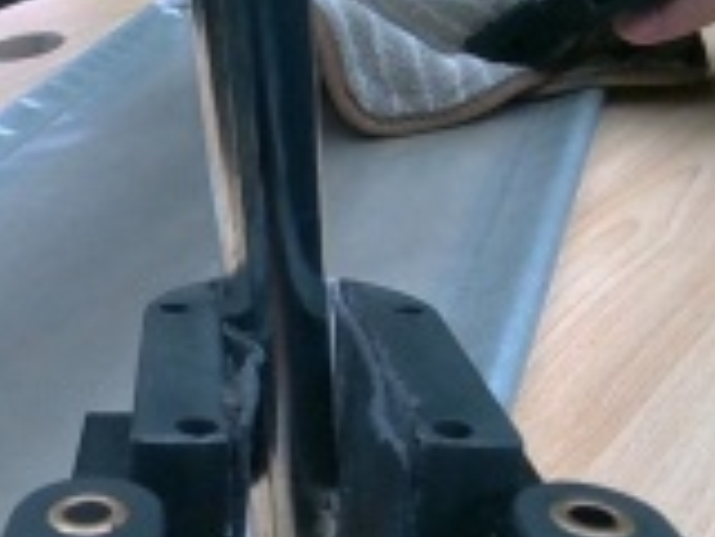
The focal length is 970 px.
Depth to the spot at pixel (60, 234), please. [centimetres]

Maybe 36.1 cm.

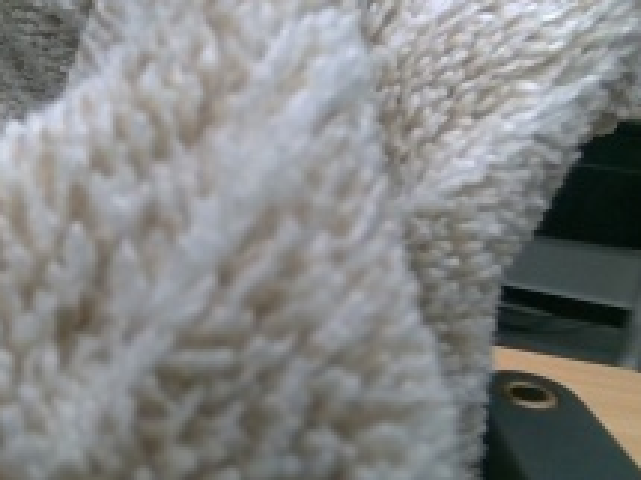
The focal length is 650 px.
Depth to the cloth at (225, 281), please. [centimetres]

Maybe 6.0 cm.

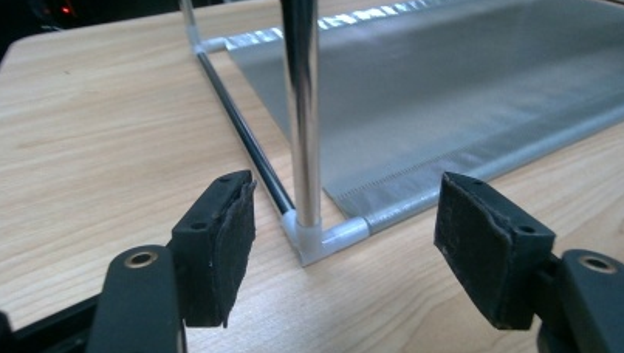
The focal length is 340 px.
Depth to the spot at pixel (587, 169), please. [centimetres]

Maybe 19.5 cm.

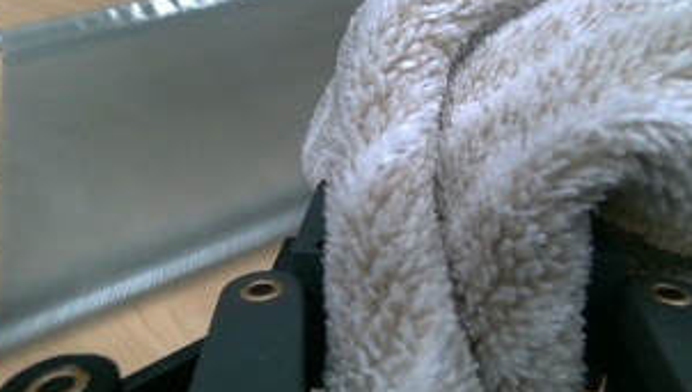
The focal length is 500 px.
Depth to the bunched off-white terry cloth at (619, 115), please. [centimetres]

Maybe 6.0 cm.

